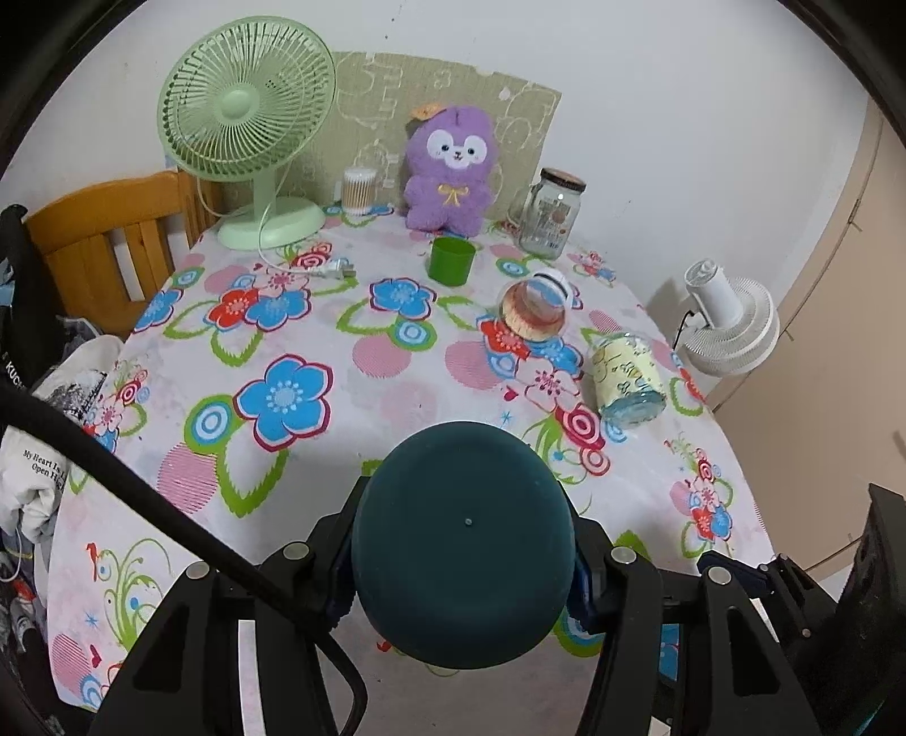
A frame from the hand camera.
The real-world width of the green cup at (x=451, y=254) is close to 2.0 inches.
